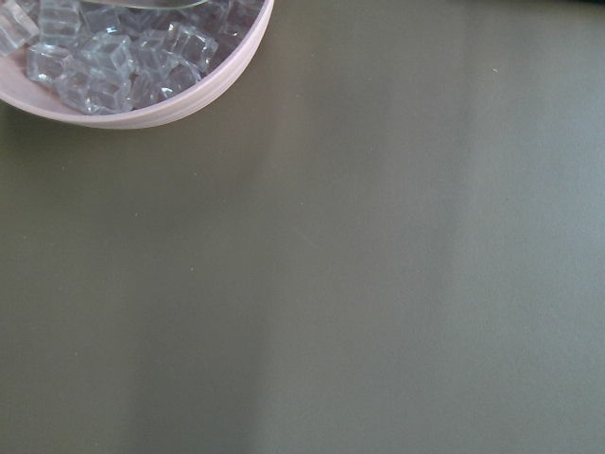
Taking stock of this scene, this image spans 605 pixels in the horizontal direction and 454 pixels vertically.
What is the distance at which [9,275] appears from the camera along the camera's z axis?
0.320 meters

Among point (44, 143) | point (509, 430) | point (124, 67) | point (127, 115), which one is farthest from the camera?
point (44, 143)

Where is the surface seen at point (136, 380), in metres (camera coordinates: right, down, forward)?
(-0.120, 0.111, 0.313)

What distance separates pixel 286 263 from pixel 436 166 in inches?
5.17

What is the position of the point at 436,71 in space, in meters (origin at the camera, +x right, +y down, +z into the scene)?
(0.100, -0.116, 0.330)

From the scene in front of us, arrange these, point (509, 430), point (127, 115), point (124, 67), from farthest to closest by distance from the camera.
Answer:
point (509, 430), point (124, 67), point (127, 115)

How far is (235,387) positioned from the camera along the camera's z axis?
312 millimetres

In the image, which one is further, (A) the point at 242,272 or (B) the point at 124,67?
(A) the point at 242,272

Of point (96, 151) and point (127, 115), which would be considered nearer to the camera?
point (127, 115)

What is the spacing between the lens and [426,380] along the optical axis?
12.24 inches

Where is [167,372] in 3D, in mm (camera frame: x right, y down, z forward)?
(-97, 105, 313)

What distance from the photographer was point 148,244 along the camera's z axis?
0.321m

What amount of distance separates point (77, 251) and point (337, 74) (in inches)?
9.20

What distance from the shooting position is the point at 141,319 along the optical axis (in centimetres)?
31.7

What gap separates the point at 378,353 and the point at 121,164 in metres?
0.235

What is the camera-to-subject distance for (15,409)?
31.2cm

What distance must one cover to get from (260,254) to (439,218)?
0.134 m

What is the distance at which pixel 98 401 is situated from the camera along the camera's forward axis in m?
0.312

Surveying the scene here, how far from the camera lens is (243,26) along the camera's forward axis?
26.5cm

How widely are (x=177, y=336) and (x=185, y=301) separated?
2.6cm

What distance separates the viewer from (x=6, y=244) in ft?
1.057

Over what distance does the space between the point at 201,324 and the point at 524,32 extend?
0.326 meters

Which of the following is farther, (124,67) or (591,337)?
(591,337)
